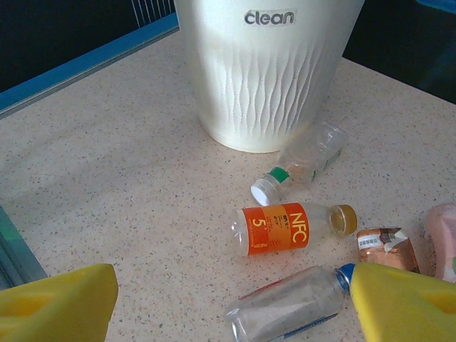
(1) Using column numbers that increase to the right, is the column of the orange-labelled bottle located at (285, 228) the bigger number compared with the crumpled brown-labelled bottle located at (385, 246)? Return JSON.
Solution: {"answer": "no"}
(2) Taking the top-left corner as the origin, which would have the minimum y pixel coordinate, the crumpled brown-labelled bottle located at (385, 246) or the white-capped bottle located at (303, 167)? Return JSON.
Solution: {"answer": "the white-capped bottle"}
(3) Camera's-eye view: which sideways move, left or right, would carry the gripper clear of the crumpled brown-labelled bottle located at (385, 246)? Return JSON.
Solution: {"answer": "left"}
